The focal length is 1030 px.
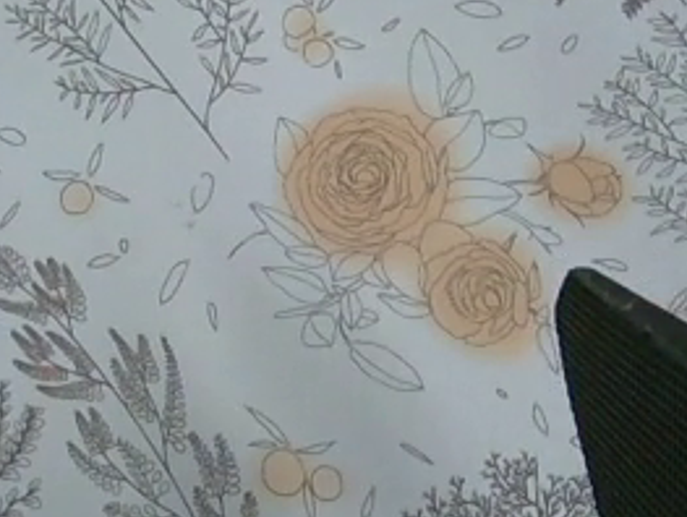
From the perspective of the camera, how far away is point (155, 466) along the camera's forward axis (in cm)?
25.9

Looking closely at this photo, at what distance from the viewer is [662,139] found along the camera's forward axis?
0.274 m

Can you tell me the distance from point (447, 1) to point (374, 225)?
6.6cm

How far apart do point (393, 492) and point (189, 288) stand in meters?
0.072

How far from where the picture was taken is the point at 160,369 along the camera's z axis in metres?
0.263

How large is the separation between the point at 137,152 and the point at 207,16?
4.3 centimetres

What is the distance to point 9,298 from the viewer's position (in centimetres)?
26.5

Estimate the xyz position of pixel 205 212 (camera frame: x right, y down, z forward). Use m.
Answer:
(-0.037, -0.012, 0.269)

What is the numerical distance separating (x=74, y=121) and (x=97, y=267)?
0.041 m

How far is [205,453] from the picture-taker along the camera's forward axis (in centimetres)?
25.9

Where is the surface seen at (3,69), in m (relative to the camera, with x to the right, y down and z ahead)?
(-0.094, -0.052, 0.275)

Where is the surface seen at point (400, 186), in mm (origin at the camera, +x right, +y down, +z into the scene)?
(15, -19, 271)

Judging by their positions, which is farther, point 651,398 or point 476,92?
point 476,92

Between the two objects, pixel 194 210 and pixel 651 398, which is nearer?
pixel 651 398

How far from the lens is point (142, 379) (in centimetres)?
26.2

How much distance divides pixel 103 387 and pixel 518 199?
0.385 feet

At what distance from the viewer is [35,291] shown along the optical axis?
0.265 meters

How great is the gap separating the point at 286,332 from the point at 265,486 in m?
0.038

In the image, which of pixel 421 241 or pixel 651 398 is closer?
pixel 651 398

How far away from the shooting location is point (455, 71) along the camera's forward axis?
0.277 m

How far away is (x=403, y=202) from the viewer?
271 millimetres
